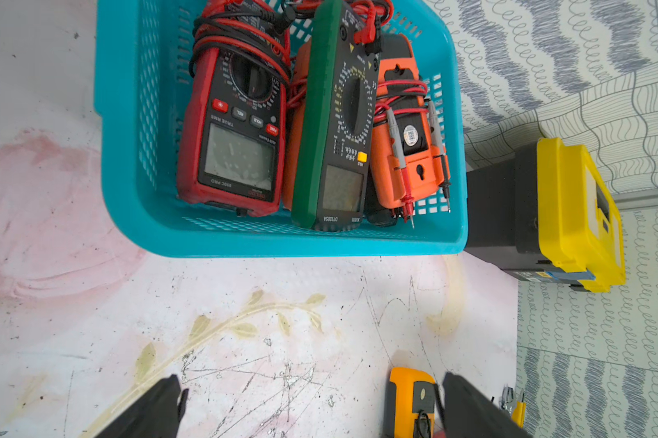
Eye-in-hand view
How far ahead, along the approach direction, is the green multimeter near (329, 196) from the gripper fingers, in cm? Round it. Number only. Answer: 16
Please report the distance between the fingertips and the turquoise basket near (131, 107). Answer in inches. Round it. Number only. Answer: 6
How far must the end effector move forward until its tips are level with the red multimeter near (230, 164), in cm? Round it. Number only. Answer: 15
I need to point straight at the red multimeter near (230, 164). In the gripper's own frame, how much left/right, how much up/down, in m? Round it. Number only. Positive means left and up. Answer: [0.06, 0.04]
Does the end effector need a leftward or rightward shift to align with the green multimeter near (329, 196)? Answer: right
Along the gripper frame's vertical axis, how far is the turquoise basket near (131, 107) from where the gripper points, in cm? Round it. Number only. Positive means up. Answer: 8
